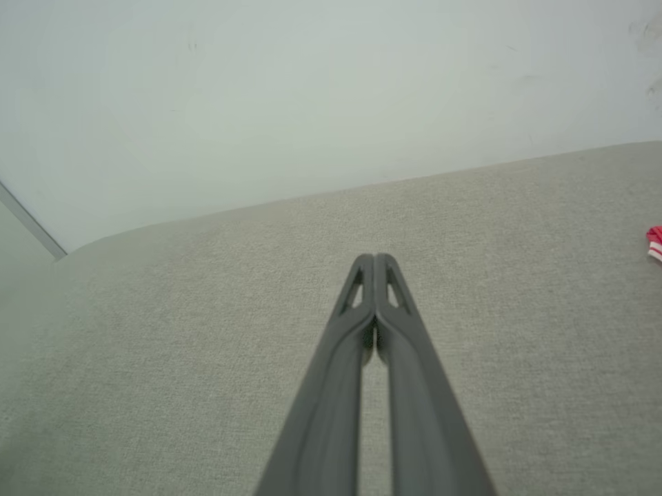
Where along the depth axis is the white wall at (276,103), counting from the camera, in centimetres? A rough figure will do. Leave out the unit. 64
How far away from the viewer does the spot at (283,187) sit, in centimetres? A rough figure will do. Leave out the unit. 74
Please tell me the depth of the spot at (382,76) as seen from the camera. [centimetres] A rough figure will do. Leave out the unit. 57
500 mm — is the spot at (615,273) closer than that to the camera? yes
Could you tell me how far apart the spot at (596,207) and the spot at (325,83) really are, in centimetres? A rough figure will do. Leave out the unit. 47
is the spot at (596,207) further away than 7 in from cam yes
